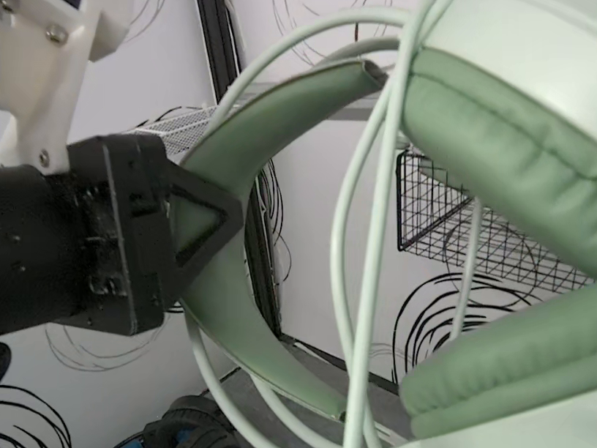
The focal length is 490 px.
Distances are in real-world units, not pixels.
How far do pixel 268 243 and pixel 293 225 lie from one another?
0.074 m

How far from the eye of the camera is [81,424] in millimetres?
710

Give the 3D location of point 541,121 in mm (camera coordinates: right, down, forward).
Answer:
(59, -23, 124)

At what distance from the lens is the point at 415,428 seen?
14.8 cm

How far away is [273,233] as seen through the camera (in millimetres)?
915

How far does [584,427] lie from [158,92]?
72.9 cm

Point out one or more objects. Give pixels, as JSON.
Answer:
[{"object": "mint headset", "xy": [561, 275]}, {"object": "white cord", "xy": [365, 320]}]

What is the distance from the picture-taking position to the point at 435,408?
13.9cm

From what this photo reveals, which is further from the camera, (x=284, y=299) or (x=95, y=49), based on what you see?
(x=284, y=299)

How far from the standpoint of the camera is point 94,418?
28.47 inches

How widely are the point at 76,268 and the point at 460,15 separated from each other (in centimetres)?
14.7

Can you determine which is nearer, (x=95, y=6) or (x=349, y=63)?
(x=95, y=6)

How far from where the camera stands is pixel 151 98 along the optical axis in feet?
2.430

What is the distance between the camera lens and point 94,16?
0.198 meters

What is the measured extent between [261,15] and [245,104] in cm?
56.6

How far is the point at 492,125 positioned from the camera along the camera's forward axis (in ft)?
0.426

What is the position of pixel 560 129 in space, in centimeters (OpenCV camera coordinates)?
(6.3, -2.1, 12.2)

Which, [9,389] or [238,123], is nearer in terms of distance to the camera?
[238,123]
